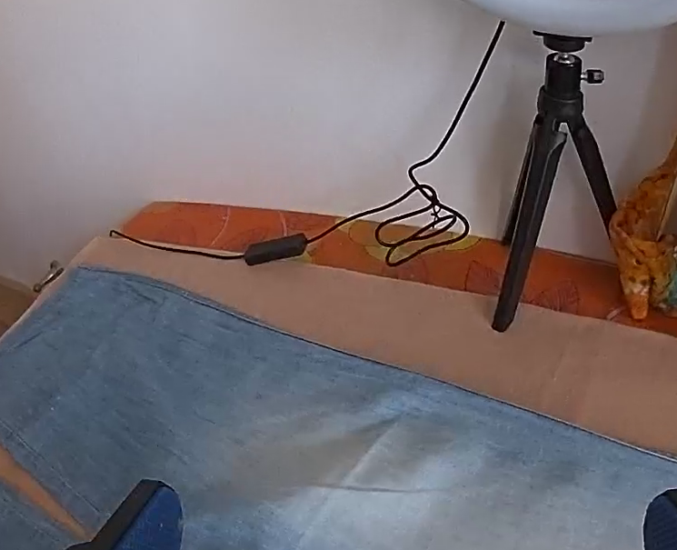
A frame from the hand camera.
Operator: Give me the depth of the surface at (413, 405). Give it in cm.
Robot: 37.8 cm
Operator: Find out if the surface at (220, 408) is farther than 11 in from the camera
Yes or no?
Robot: yes
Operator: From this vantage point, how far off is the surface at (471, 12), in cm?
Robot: 39.0 cm
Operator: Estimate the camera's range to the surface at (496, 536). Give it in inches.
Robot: 11.2 in
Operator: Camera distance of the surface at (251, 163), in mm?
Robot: 604 mm
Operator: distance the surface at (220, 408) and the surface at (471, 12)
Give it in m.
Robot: 0.358 m
